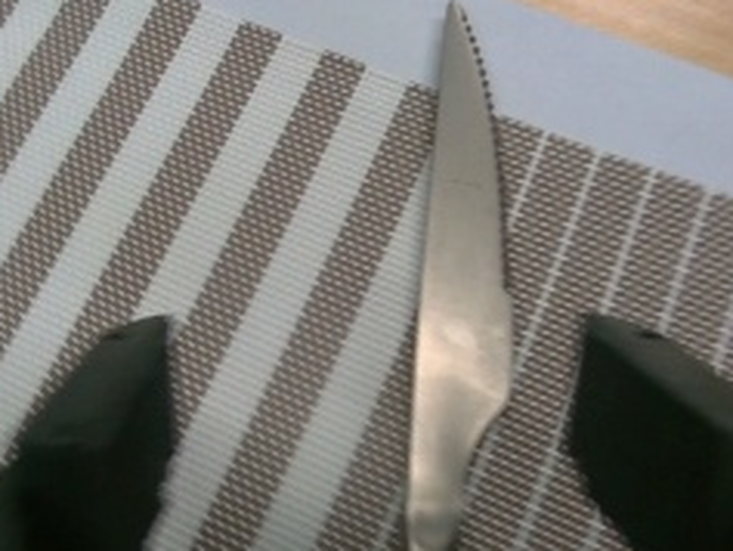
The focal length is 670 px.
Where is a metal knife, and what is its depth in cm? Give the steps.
Pixel: (465, 314)
Edge pixels: (419, 347), (511, 354)
Span in the image = √((511 − 419)² + (354 − 347)²) = 92 px
Real span ≈ 2.0 cm
Distance = focal length × real span / span in the image = 670 × 2.0 / 92 = 14.6 cm
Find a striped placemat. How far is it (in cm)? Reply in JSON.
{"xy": [100, 159], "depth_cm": 15.9}
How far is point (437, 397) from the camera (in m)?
0.142
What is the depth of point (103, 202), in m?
0.157
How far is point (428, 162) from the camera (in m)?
0.158
